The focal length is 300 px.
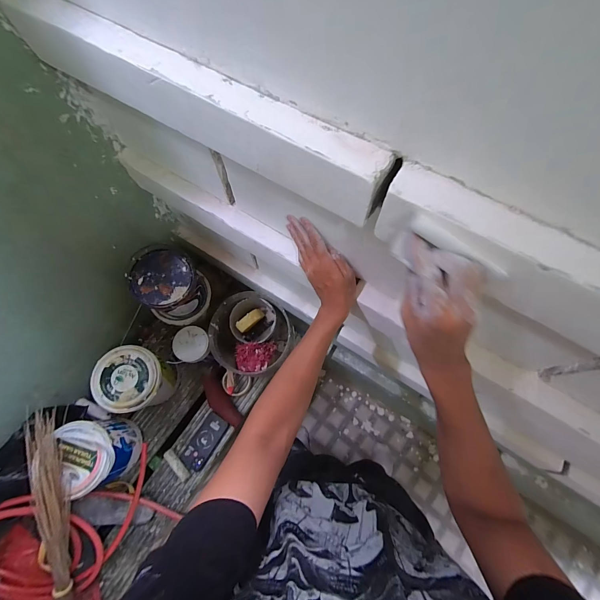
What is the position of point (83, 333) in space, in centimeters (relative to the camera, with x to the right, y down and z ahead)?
(-61.6, 9.5, 87.2)

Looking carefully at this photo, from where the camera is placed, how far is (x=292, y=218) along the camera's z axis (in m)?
0.51

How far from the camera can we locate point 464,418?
0.33 meters

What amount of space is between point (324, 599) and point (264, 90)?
0.48 m

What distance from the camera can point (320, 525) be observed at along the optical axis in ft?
1.18

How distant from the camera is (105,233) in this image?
75.7cm

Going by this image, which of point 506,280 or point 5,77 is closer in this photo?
point 506,280

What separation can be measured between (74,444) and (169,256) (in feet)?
1.74

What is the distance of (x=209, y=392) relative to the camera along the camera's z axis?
99.7 centimetres

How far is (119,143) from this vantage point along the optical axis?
652 mm

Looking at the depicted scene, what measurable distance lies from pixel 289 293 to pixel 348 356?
14.32 inches

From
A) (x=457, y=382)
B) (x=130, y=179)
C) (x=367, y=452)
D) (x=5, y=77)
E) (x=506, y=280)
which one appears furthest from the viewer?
(x=367, y=452)

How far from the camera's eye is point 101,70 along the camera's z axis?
392 mm

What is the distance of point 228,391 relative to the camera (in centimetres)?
97.3

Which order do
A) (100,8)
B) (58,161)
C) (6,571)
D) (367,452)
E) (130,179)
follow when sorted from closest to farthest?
(100,8), (58,161), (130,179), (6,571), (367,452)

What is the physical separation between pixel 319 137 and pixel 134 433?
3.317ft

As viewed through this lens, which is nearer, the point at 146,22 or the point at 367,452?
the point at 146,22

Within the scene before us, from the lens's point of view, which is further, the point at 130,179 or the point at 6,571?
the point at 6,571

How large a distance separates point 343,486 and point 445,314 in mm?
359

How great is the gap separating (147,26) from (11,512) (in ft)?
3.66

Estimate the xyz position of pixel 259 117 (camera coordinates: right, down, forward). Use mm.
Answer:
(-42, -194, 315)

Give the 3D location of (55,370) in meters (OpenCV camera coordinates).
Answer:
(-0.682, 0.198, 0.858)

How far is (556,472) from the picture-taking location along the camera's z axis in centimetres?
66.9
